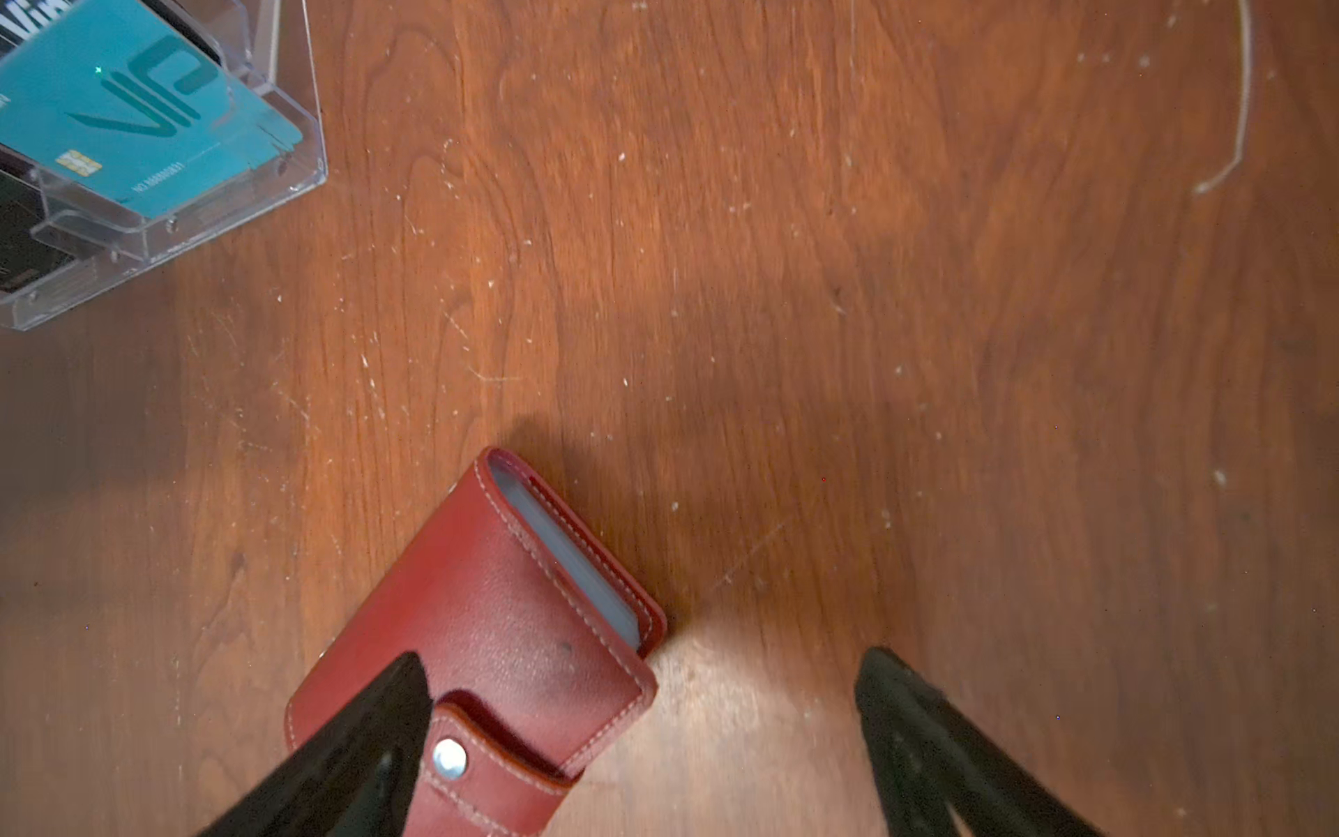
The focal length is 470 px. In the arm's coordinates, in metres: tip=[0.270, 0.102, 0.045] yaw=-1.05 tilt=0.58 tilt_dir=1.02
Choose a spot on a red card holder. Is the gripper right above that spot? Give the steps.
Red card holder: at (541, 684)
Spot straight below the gripper: (679, 603)
Error right in the image ≈ -0.031 m
Error up in the image ≈ -0.014 m
Image right, in the arm's axes = (cos(yaw), sin(yaw)) = (cos(-1.05), sin(-1.05)) = (0.498, -0.867)
Image up, in the arm's axes = (-sin(yaw), cos(yaw)) = (0.867, 0.498)
Move = error right × image right + error up × image up = -0.031 × (0.498, -0.867) + (-0.014) × (0.867, 0.498) = (-0.028, 0.020) m
Target = tip + move = (0.270, 0.102) + (-0.028, 0.020) = (0.242, 0.122) m
Length of the move = √((-0.028)² + 0.020²) = 0.034 m
Lined up (within 0.02 m)? 0.034 ≥ 0.02, so no
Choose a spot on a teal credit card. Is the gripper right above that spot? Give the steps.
Teal credit card: at (123, 109)
Spot straight below the gripper: (679, 603)
Error right in the image ≈ -0.182 m
Error up in the image ≈ 0.146 m
Image right, in the arm's axes = (cos(yaw), sin(yaw)) = (cos(-1.05), sin(-1.05)) = (0.498, -0.867)
Image up, in the arm's axes = (-sin(yaw), cos(yaw)) = (0.867, 0.498)
Move = error right × image right + error up × image up = -0.182 × (0.498, -0.867) + 0.146 × (0.867, 0.498) = (0.036, 0.231) m
Target = tip + move = (0.270, 0.102) + (0.036, 0.231) = (0.306, 0.333) m
Length of the move = √(0.036² + 0.231²) = 0.234 m
Lined up (within 0.02 m)? 0.234 ≥ 0.02, so no
